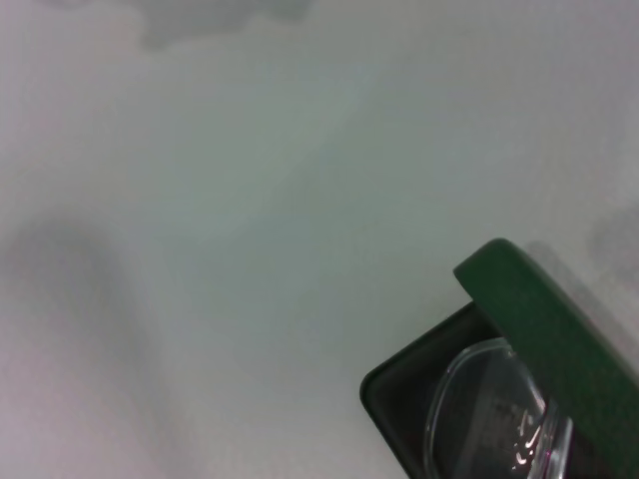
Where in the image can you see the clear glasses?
(486, 418)

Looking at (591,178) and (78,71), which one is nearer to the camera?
(591,178)

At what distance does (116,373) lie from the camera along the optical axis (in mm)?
263

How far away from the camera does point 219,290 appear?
0.26 metres

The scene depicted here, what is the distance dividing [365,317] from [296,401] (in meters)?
0.04

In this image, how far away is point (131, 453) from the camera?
250mm

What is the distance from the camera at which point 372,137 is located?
0.27 m

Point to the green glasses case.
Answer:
[529, 318]

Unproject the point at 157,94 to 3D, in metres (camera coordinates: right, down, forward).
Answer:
(-0.085, -0.074, 0.307)

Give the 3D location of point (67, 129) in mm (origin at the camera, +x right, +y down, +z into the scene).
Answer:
(-134, -58, 316)

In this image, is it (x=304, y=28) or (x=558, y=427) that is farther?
(x=304, y=28)

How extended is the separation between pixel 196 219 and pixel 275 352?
74 mm

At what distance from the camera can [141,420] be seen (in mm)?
254

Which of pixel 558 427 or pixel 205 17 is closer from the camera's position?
pixel 558 427

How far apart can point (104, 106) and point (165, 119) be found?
0.125 feet

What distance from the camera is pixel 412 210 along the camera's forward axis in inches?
9.88

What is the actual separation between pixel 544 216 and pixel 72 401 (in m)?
0.21

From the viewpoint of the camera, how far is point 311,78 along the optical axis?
0.29 meters

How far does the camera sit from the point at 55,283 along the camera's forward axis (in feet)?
0.94
